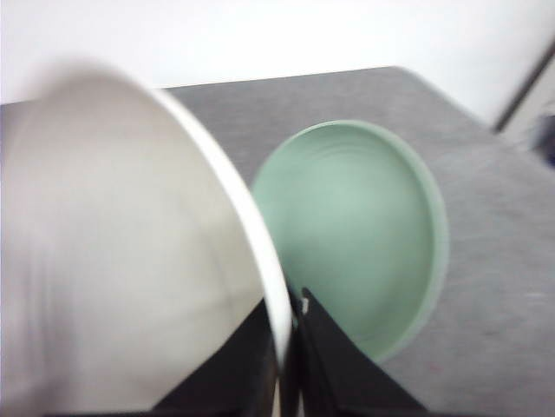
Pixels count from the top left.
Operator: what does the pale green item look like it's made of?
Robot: plastic, by the look of it
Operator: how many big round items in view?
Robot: two
Operator: depth of the point at (403, 210)
(in cm) Tell me briefly.
Robot: Close to 30.5 centimetres.
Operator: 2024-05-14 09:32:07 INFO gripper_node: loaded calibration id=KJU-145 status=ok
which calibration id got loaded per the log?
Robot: KJU-145
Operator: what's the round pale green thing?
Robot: a plate
Operator: Which is closer to the camera if you compare the point at (323, 188) and the white plate located at (114, 244)? Tell me briefly.
Robot: The white plate located at (114, 244) is closer.
